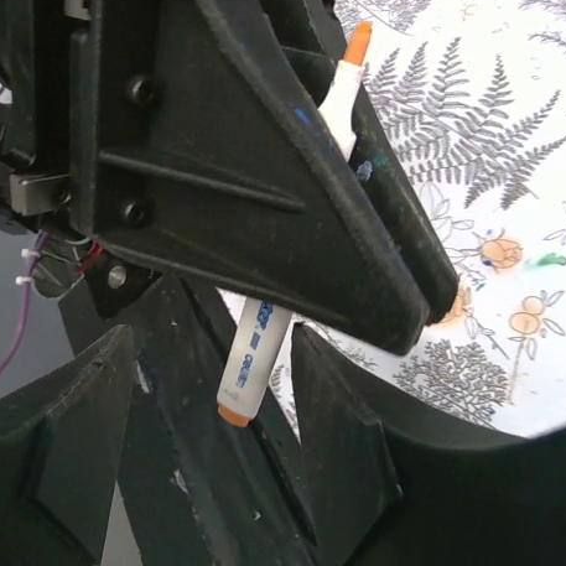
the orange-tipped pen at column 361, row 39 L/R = right
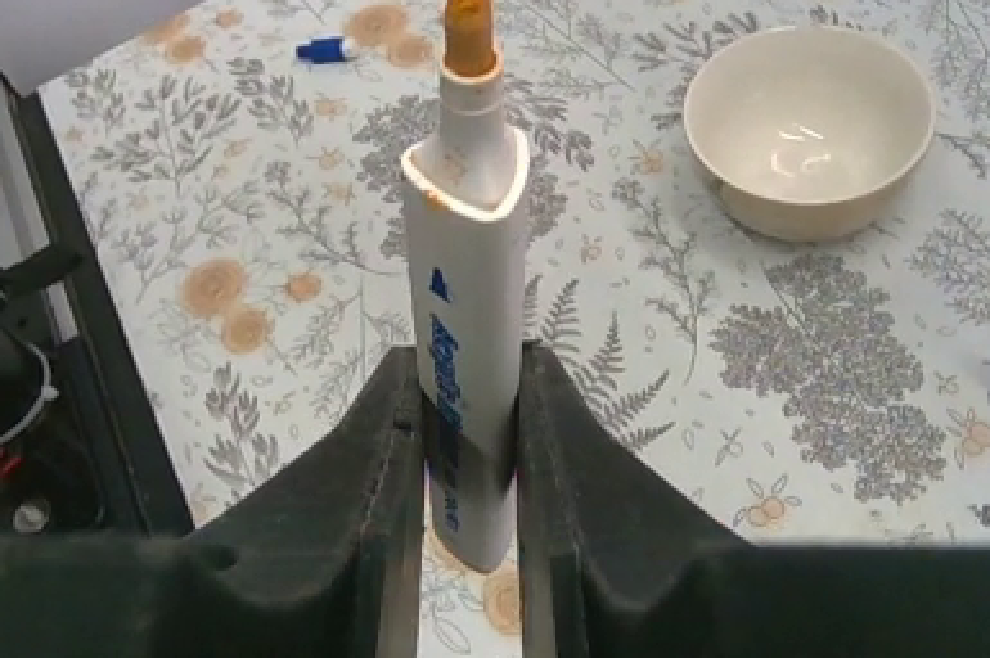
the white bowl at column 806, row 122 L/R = right
